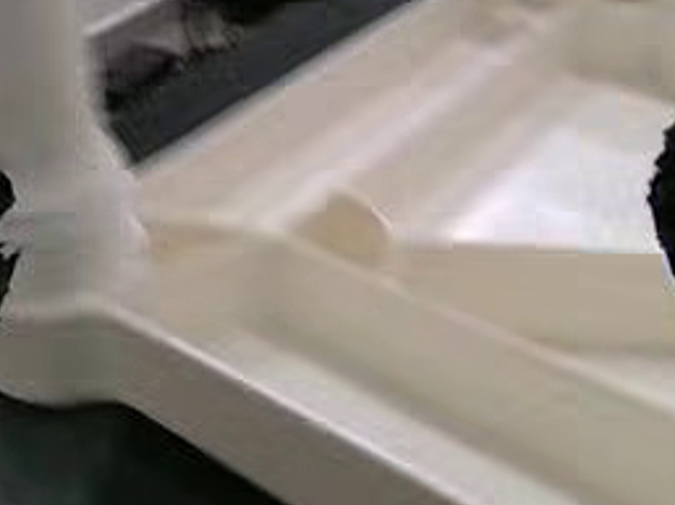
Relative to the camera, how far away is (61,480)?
0.909 feet

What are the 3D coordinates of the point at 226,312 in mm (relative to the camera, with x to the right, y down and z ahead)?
(-32, 17, 305)

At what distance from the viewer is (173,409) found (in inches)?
10.71

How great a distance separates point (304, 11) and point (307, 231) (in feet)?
0.805

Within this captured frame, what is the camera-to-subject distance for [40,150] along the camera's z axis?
0.891 ft

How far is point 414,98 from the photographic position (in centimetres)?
41.6

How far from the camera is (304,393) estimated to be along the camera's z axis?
0.289 m

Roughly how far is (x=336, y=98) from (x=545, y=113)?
3.50 inches

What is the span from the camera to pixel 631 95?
1.482 feet

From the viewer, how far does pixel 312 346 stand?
0.971 ft

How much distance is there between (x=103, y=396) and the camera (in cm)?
29.4

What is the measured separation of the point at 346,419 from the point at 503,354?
1.79 inches

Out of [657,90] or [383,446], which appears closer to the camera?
[383,446]

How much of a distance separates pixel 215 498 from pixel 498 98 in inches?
8.38

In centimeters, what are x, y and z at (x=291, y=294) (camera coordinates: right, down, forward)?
(-1.3, 1.1, 30.0)

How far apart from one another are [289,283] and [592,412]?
8.9cm

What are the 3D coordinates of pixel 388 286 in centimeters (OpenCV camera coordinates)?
(1.3, 0.8, 28.4)

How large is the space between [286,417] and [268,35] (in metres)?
0.300

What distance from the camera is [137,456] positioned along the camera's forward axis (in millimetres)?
285
